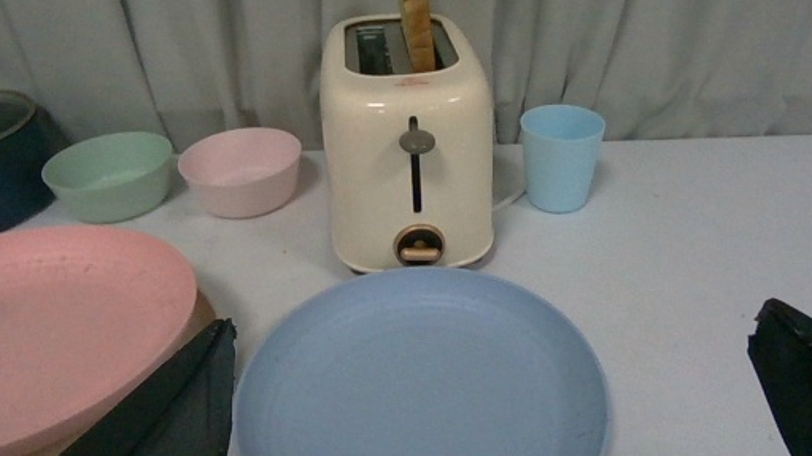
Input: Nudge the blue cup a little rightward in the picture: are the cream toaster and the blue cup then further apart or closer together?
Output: further apart
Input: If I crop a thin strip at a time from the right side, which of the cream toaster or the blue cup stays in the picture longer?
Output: the cream toaster
